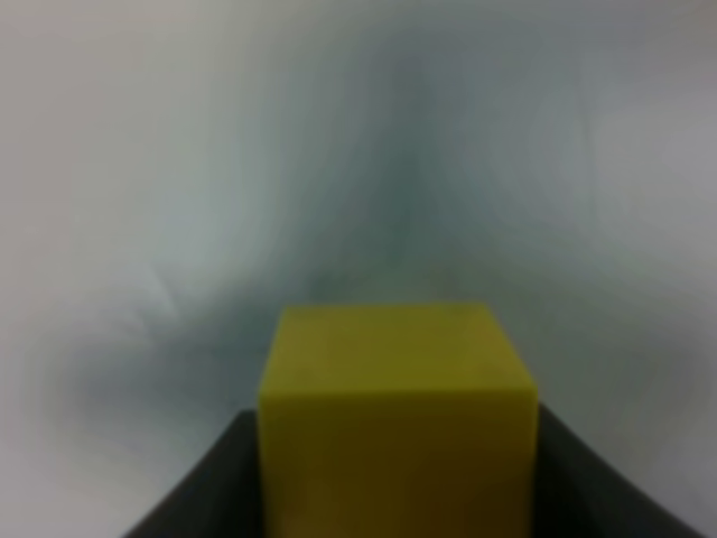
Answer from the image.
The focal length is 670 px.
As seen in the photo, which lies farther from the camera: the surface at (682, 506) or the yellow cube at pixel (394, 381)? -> That's the surface at (682, 506).
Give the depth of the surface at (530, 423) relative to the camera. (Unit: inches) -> 3.9 inches or so.
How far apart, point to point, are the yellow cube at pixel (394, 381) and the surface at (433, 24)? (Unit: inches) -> Best guess: 3.7 inches.
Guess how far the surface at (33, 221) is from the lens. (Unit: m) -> 0.159 meters from the camera.
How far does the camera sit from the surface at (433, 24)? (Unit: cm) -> It's 15.8 centimeters away.
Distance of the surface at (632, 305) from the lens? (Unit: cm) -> Around 16.5 centimeters.
